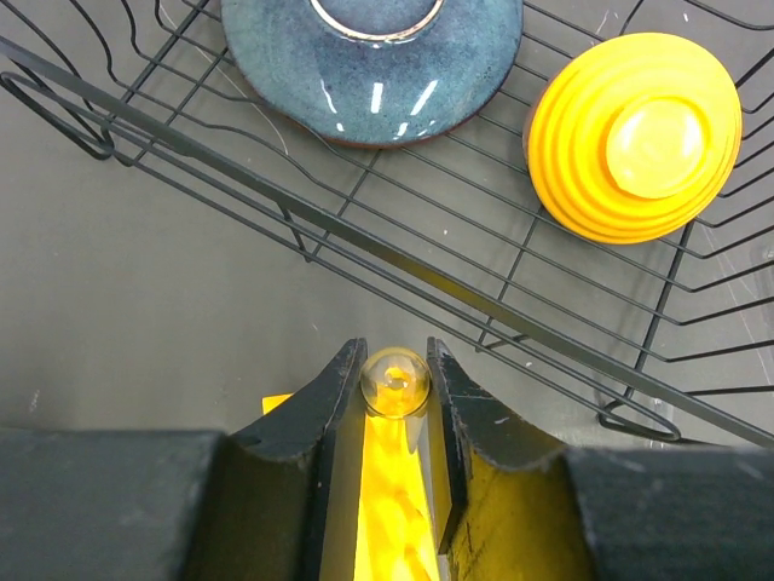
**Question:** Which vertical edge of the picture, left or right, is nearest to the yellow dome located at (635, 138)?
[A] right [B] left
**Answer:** A

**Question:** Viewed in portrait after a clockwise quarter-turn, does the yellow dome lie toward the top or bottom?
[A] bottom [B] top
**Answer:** A

